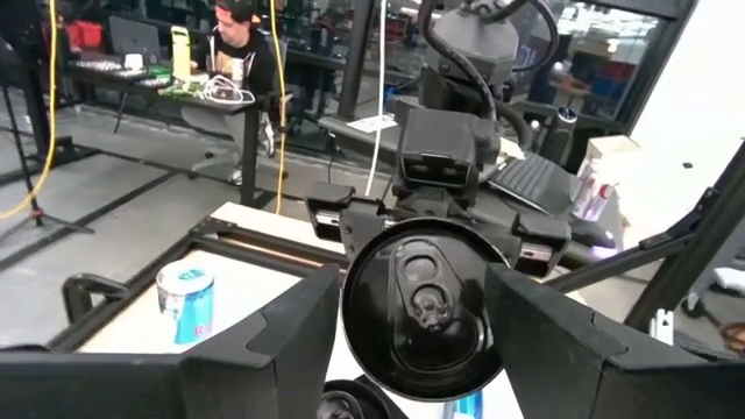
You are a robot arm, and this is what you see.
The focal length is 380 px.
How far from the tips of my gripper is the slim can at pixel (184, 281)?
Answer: Estimated at 33.2 centimetres.
